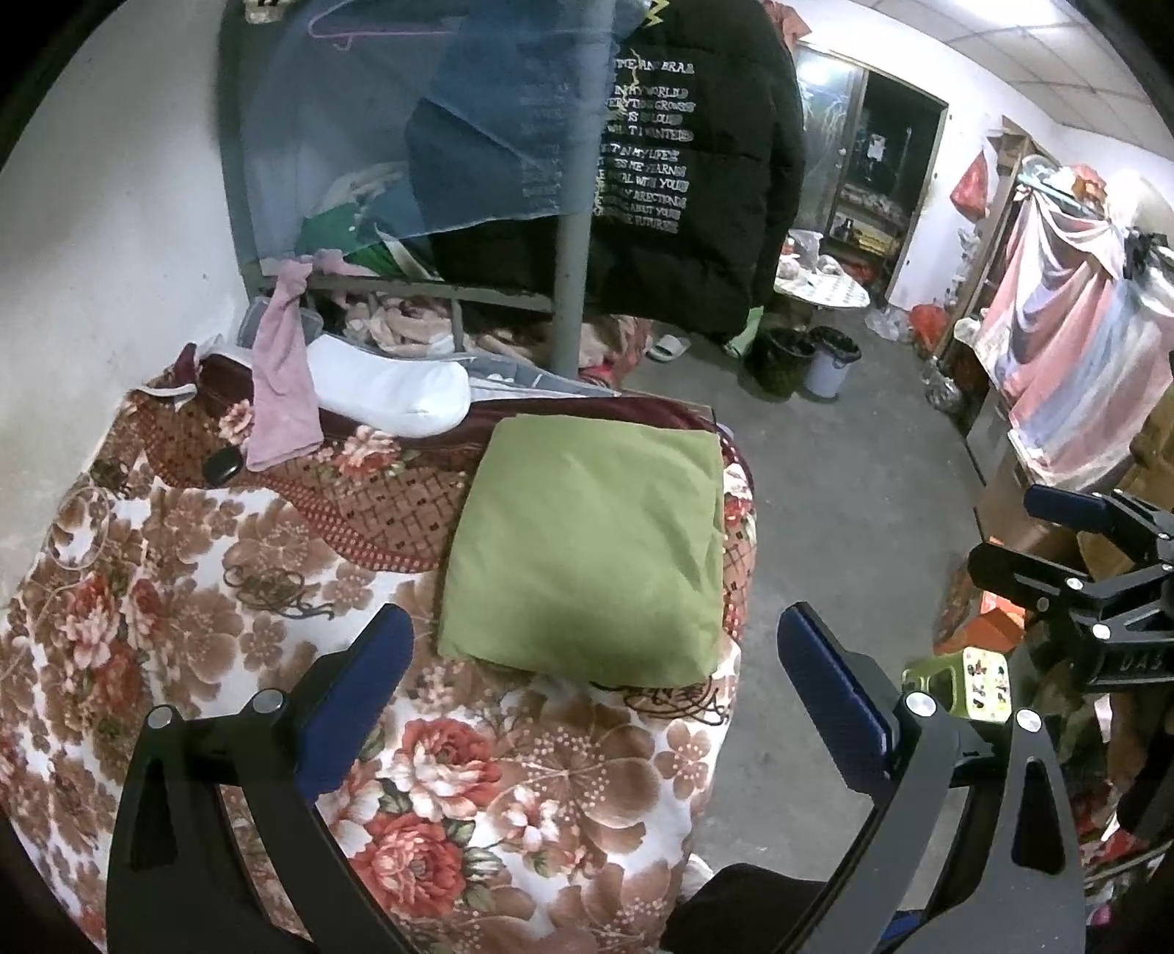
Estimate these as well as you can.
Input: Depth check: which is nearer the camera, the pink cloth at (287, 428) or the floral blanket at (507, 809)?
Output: The floral blanket.
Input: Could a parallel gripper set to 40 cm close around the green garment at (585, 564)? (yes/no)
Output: Yes.
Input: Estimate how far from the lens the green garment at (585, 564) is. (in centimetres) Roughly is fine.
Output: About 51 cm.
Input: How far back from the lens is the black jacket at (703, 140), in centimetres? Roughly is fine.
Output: About 49 cm.
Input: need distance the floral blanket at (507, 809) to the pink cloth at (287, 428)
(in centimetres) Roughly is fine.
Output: About 72 cm.
